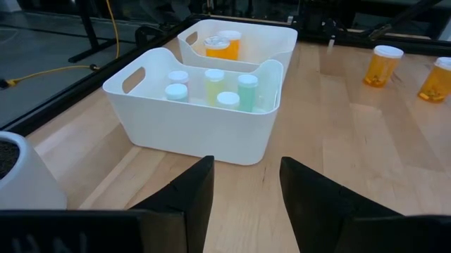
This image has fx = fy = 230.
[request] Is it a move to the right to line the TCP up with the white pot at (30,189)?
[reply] no
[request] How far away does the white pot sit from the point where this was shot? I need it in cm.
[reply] 17.2 cm
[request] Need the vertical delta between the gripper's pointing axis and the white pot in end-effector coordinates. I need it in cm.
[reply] 4.7 cm down
